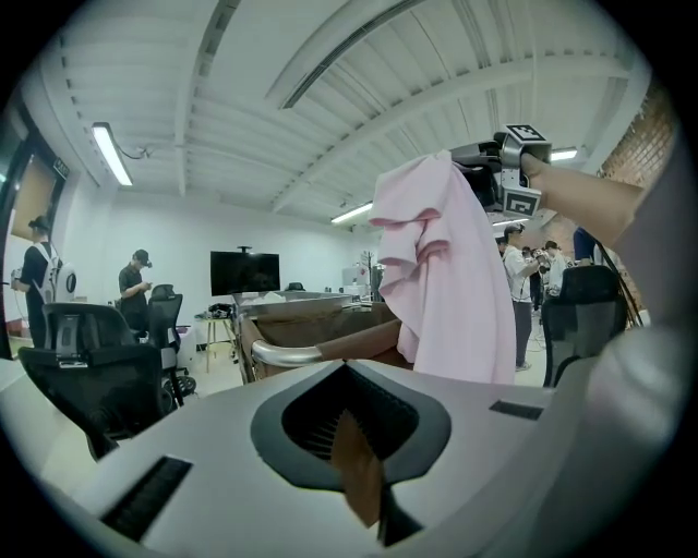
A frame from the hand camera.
Does pixel 296,211 sit beyond the 8.3 m mark from the camera?
[A] No [B] Yes
A
Does pixel 278,241 sit beyond the 2 m mark from the camera?
[A] No [B] Yes
B
Does pixel 325,189 sit beyond the 4.1 m mark from the camera?
[A] No [B] Yes
A
Does pixel 212,390 sit beyond the 1 m mark from the camera?
[A] Yes [B] No
A
